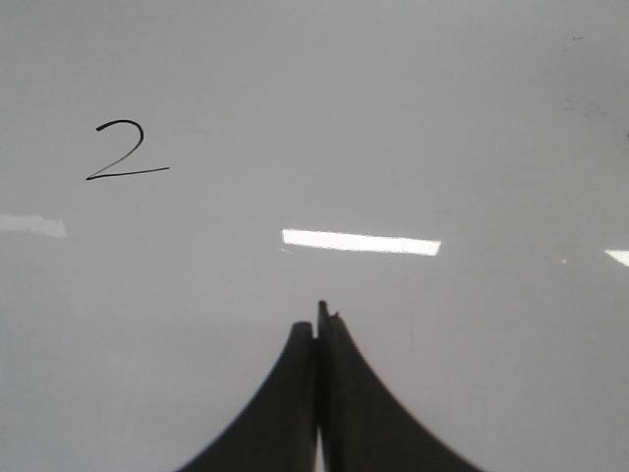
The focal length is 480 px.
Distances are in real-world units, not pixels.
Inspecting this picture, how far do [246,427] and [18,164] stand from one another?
38.6cm

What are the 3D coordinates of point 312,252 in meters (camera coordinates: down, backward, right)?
(0.021, -0.368, 0.000)

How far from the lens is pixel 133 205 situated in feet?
1.228

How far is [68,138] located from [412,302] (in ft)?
0.968

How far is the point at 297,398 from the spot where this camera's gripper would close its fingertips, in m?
0.038

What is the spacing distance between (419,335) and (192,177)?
0.689 ft

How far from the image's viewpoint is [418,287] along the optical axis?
36.3 cm

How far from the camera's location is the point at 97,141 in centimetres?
38.2

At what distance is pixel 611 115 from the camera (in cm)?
37.7

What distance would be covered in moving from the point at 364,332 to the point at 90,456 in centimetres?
21.7

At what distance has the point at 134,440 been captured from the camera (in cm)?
35.4

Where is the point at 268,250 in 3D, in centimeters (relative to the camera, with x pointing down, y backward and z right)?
(1.9, -36.8, -3.3)

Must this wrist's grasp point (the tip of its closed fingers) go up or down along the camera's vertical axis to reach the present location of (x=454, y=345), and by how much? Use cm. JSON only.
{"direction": "down", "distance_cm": 5.7}

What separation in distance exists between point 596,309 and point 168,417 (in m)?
0.322

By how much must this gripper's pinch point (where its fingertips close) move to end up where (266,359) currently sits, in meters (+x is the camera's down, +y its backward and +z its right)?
(0.068, -0.242, -0.036)

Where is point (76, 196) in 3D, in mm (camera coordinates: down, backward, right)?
(-22, -376, -182)

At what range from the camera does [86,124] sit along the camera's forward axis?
384 mm

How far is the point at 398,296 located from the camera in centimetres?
36.2

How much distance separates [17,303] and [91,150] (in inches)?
5.01

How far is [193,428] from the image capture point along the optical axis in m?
0.354

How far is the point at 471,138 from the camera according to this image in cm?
37.7

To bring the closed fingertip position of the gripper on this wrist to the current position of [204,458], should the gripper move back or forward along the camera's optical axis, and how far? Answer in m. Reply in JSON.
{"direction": "back", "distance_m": 0.053}
